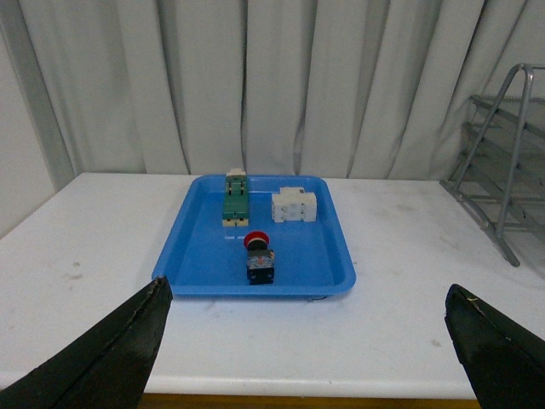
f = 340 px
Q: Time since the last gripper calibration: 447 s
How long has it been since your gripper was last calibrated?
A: 447 s
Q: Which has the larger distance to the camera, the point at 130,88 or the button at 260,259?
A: The point at 130,88
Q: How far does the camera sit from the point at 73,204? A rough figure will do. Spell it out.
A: Six hundred sixty-three millimetres
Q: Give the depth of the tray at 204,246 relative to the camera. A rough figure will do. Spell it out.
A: Five hundred forty-seven millimetres
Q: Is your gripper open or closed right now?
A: Open
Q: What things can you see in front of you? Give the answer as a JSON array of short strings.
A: ["white table", "blue tray", "green and beige component", "white block-shaped component", "black component with a red round top", "grey metal rack", "pale curtain"]
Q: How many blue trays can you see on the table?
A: There is one blue tray on the table.
